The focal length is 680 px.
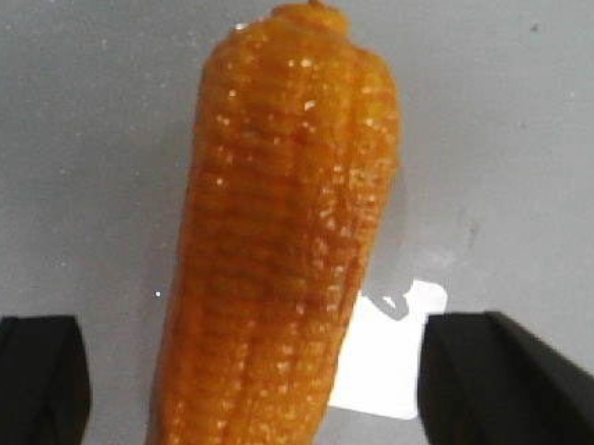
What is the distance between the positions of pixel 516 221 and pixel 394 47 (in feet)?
0.182

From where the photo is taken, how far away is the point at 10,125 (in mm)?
173

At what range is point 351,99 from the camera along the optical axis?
0.137 meters

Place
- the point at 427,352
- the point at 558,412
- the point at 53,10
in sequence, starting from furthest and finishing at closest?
the point at 53,10 > the point at 427,352 > the point at 558,412

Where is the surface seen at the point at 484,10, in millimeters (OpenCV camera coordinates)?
(47, -53, 175)

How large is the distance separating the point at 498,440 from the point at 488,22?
12.0cm

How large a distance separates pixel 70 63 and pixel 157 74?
0.075 feet

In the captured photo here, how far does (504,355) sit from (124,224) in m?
0.110

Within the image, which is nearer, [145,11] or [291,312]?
[291,312]

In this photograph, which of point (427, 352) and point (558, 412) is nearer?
point (558, 412)

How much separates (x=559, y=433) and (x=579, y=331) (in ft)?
0.375

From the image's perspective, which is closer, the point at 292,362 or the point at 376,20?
the point at 292,362

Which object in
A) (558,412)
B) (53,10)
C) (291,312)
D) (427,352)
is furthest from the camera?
(53,10)

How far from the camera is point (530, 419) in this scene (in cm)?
8.9

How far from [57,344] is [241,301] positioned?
0.046m

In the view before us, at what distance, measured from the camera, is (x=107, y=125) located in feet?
0.574

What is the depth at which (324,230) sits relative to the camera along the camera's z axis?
0.138 m

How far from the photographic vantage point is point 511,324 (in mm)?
106

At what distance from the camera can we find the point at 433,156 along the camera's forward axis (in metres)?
0.181

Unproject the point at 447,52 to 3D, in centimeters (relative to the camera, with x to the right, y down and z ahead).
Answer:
(3.8, -4.3, 17.6)

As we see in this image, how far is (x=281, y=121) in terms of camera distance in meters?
0.134

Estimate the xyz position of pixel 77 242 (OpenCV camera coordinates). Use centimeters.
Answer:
(-5.9, 0.6, 18.0)

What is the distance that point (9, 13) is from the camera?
16.8cm
